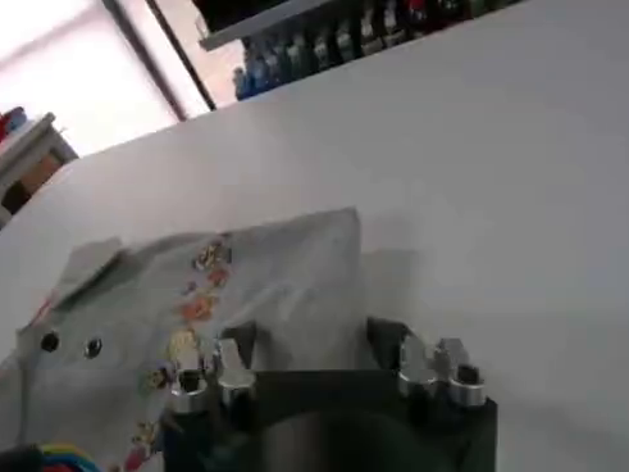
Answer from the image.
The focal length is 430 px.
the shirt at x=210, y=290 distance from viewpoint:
286 mm
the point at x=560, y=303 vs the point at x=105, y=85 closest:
the point at x=560, y=303
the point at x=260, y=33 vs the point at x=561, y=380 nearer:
the point at x=561, y=380
